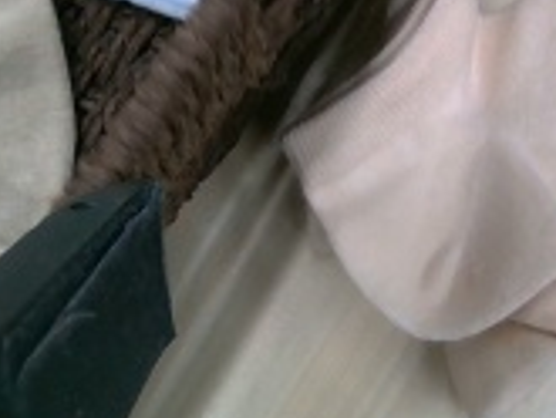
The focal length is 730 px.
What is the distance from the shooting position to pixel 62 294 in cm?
7.4

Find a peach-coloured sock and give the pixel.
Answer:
[486, 197]

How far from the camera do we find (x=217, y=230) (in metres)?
0.210

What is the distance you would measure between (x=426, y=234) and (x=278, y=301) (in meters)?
0.049

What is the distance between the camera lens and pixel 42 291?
0.072 meters

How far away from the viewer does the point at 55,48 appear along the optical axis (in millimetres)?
203

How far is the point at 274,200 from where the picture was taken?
0.212 meters

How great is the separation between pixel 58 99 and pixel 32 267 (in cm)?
13.7

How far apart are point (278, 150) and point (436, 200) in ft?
0.169

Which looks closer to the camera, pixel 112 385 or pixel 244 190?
pixel 112 385

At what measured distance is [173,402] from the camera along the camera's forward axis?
0.676 feet

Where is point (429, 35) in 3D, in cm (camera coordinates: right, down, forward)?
(3.8, -4.4, 17.8)

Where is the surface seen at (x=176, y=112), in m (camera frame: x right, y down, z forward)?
(-0.014, -0.014, 0.109)

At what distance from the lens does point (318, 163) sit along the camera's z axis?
187mm

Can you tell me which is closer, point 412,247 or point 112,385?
point 112,385

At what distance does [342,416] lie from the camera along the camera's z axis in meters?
0.207

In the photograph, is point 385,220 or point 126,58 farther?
point 126,58
